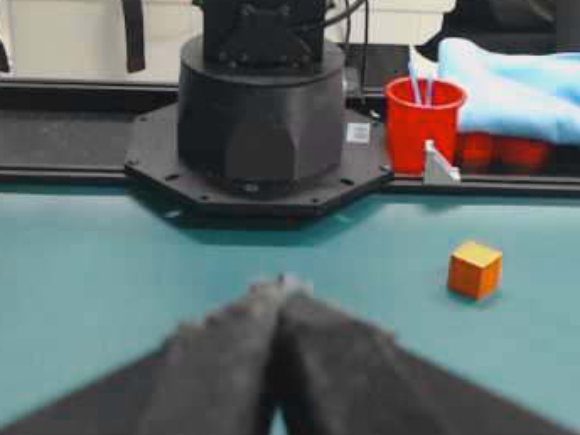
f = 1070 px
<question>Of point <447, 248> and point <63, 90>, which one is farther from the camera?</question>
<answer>Point <63, 90>.</answer>
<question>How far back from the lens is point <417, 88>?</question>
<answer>Roughly 34.5 in.</answer>
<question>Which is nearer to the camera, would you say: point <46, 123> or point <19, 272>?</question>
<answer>Point <19, 272>.</answer>
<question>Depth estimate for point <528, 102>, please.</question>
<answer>Roughly 35.2 in.</answer>
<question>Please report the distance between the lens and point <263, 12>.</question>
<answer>Roughly 26.8 in.</answer>
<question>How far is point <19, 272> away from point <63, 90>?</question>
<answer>Roughly 11.3 in.</answer>
